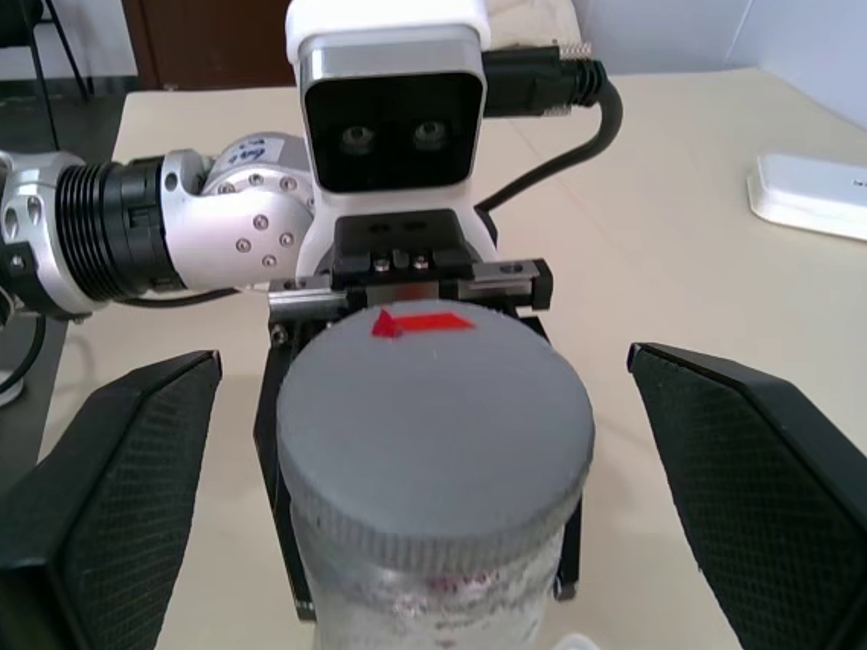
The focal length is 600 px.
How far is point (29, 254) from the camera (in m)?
0.217
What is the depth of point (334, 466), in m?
0.079
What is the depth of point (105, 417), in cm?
7.2
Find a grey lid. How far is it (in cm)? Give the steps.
Position in the image: (438, 446)
Edges: (278, 436), (593, 436)
Size in the image = 593 − 278 = 315 px
Real size ≈ 4.6 cm
Depth = focal length × real size / size in the image = 600 × 4.6 / 315 = 8.8 cm
